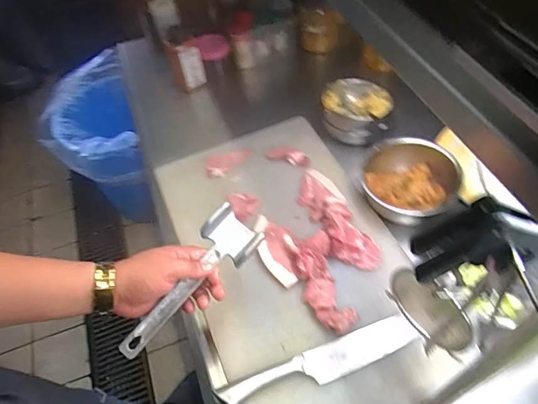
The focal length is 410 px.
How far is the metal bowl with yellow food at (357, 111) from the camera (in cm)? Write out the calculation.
Opposite edges: (321, 108), (393, 108)
Actual size ≈ 15.2 cm
Size in the image = 393 - 321 = 72 px
Distance from the camera = focal length × actual size / size in the image = 410 × 15.2 / 72 = 86.6 cm
